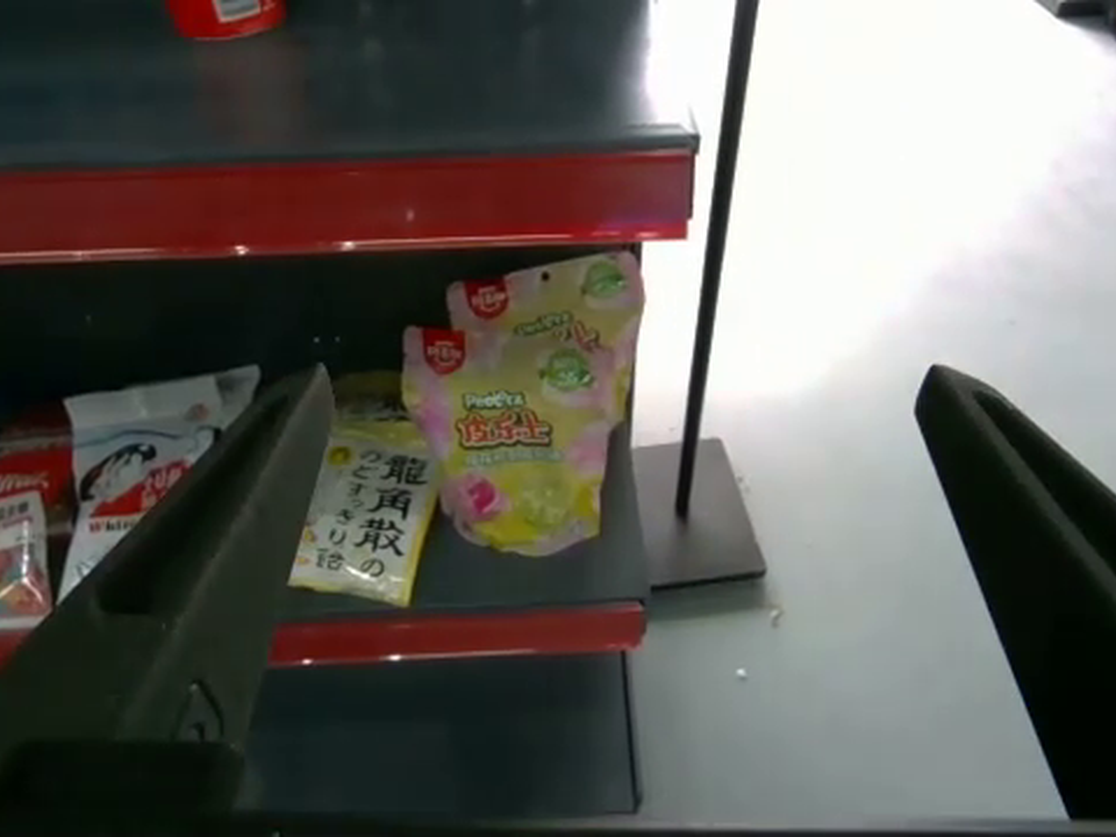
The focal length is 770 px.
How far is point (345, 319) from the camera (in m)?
0.800
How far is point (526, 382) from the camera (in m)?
0.598
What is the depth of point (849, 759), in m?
1.075
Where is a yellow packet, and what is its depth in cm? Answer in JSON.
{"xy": [505, 394], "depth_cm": 60.3}
